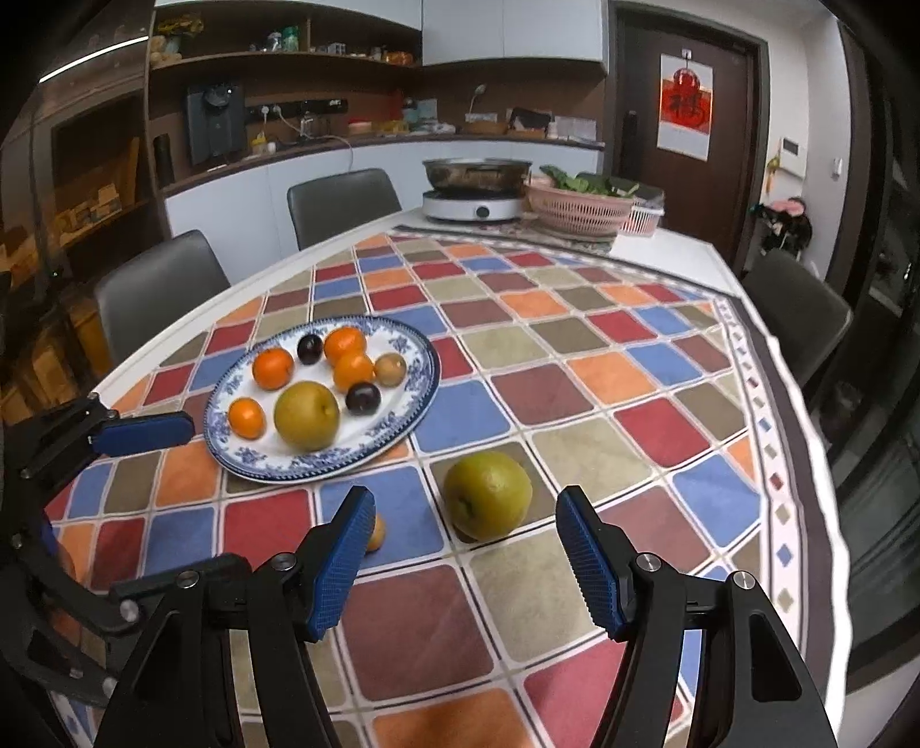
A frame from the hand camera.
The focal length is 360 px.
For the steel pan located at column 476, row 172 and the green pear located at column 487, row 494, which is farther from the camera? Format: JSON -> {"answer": "steel pan"}
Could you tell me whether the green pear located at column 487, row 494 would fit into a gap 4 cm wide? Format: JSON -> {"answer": false}
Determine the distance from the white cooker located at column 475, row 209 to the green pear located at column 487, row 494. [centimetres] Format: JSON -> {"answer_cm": 68.3}
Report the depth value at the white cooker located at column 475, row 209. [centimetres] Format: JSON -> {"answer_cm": 68.6}
